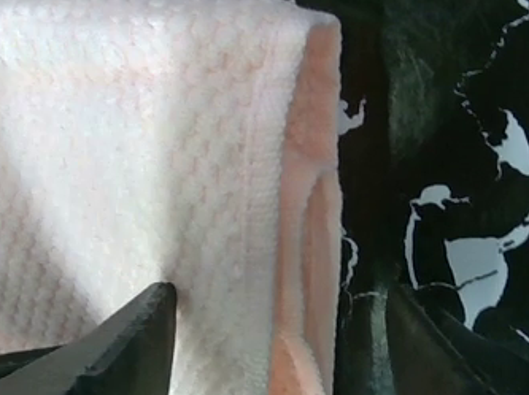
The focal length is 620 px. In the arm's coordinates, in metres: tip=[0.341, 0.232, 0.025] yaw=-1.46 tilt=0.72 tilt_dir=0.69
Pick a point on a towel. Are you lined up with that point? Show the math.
Towel: at (3, 157)
Where the gripper would land if it went straight down: (280, 300)
Gap right in the image ≈ -0.073 m
Gap up in the image ≈ 0.032 m
Image right, in the arm's axes = (cos(yaw), sin(yaw)) = (cos(-1.46), sin(-1.46)) = (0.111, -0.994)
Image up, in the arm's axes = (-sin(yaw), cos(yaw)) = (0.994, 0.111)
Move = gap right × image right + gap up × image up = -0.073 × (0.111, -0.994) + 0.032 × (0.994, 0.111) = (0.024, 0.076) m
Goal = tip + move = (0.341, 0.232) + (0.024, 0.076) = (0.365, 0.308) m
Distance to move = √(0.024² + 0.076²) = 0.080 m
Lined up (within 0.02 m)? 0.080 ≥ 0.02, so no
